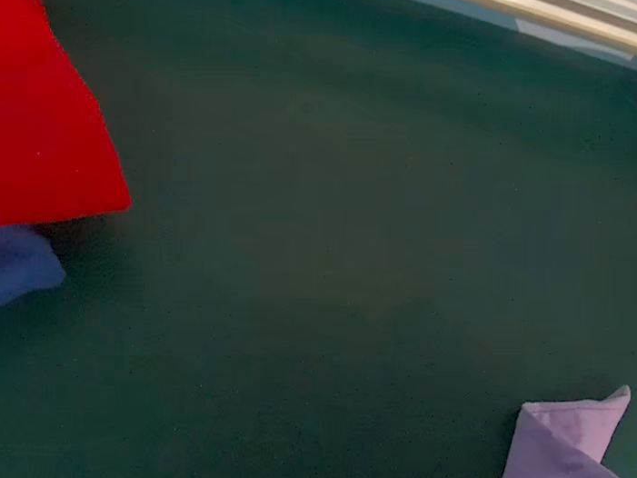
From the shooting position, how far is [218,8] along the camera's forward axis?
0.486m

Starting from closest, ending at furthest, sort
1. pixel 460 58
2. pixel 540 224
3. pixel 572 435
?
pixel 572 435
pixel 540 224
pixel 460 58

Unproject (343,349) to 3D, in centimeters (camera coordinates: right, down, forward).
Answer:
(1.8, 6.8, 40.0)

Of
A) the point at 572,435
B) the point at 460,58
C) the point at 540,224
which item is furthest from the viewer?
the point at 460,58

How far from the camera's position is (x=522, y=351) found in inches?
16.54

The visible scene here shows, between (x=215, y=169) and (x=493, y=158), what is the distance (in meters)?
0.207

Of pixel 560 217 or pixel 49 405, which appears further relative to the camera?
pixel 560 217

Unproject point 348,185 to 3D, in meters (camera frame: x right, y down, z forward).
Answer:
(0.024, -0.032, 0.449)

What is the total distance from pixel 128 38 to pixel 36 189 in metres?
0.157

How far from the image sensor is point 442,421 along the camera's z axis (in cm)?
39.0

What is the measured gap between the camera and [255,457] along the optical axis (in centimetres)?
36.6

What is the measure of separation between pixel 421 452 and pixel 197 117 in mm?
252

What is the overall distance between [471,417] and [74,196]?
0.255 meters

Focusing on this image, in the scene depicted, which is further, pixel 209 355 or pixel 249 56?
pixel 249 56

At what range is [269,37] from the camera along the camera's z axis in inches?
19.09

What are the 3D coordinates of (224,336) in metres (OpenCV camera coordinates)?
(-0.053, 0.058, 0.392)

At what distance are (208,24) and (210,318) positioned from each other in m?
0.199

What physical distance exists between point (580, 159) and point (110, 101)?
1.144ft

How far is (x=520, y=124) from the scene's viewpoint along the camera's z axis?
19.71 inches

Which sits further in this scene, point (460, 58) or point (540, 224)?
point (460, 58)

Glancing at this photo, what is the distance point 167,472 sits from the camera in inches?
14.08

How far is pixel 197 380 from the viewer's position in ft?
1.246

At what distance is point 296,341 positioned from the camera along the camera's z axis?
39.8 cm
